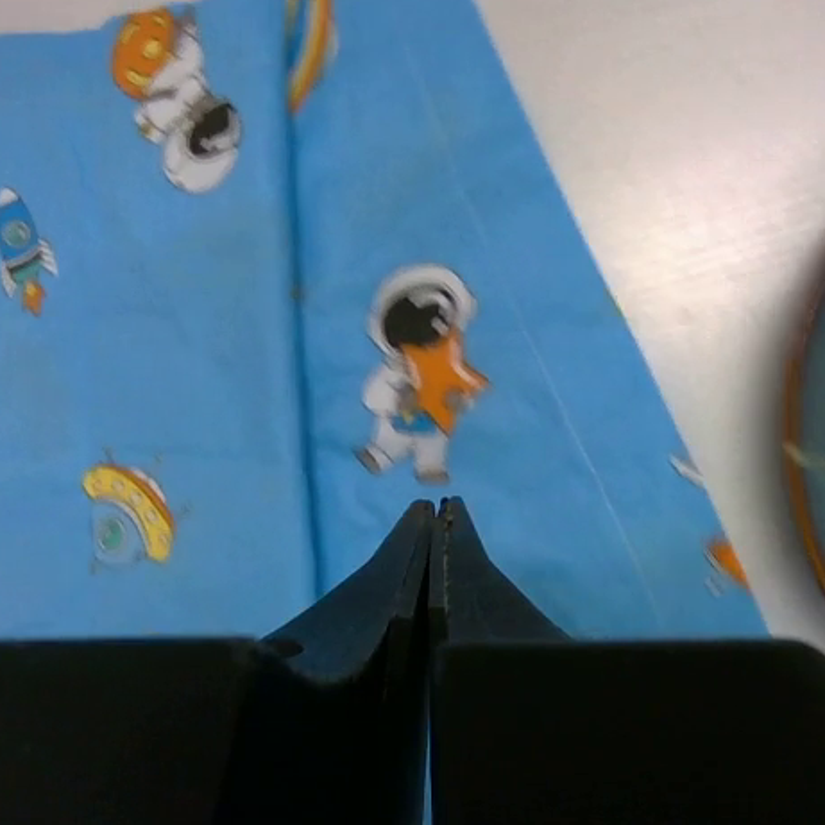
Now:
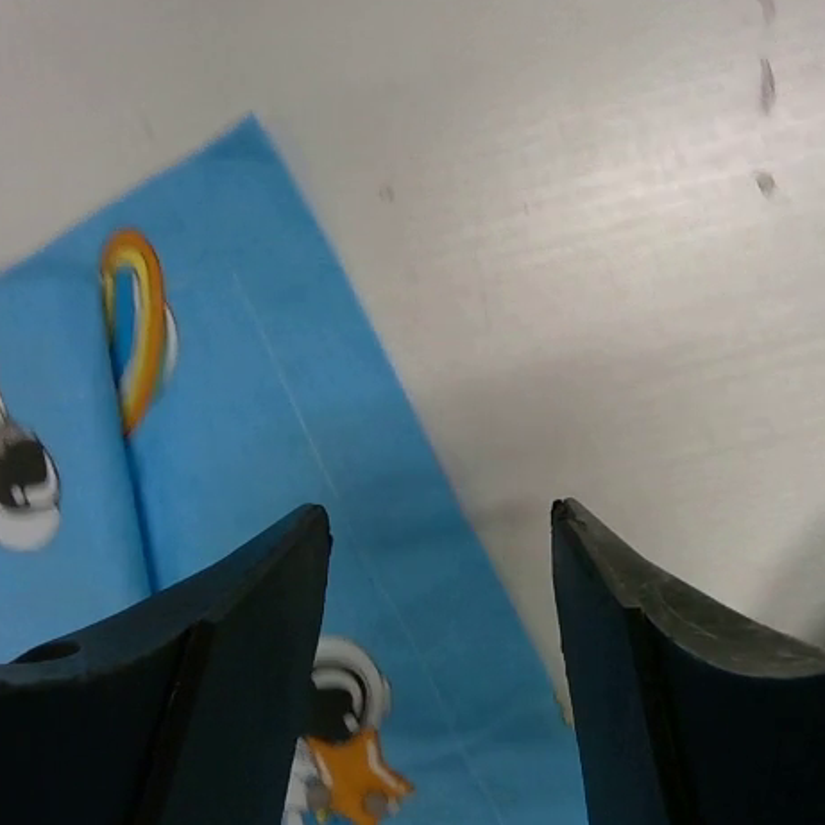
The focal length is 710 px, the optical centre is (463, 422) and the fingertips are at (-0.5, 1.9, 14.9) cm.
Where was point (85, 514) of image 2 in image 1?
[254, 152]
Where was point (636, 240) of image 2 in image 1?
out of view
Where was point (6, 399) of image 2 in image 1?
[208, 79]
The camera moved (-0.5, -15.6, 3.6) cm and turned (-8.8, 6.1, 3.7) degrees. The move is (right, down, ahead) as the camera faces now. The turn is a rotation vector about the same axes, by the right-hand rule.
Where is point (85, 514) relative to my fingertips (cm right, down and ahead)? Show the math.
Same point in image 1: (254, 152)
Lens distortion: small
With the camera's turn undone = (254, 152) rotated by (8.8, -6.1, -3.7) degrees = (126, 22)
Shift in y = 22 - 514 = -492 px
Pixels from centre = 22 - 422 = -400 px
Depth = (focal length * move down - pixels from centre * move ahead) / shift = (710 * (-15.6) - (-400) * 3.6) / (-492) = (-11076 - (-1440)) / (-492) = -9636 / (-492) = 19.6 cm
Right of the camera ~ -10.6 cm
Down from the camera ~ 2.6 cm
Offset = (right, down, depth) - fingertips = (-10.6, 2.6, 19.6) - (-0.5, 1.9, 14.9) = (-10.1, 0.7, 4.7) cm
Between the fingers? no
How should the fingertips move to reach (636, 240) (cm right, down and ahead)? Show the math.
Same point in image 1: out of view, so can't triangulate
Estimated depth ~ 17.6 cm
Right of the camera = (x - centre x) * depth / focal length = (636 - 463) * 17.6 / 710 = 4.3 cm
Down from the camera = (y - centre y) * depth / focal length = (240 - 422) * 17.6 / 710 = -4.5 cm
Offset = (right, down, depth) - fingertips = (4.3, -4.5, 17.6) - (-0.5, 1.9, 14.9) = (4.8, -6.4, 2.7) cm
Between the fingers? no
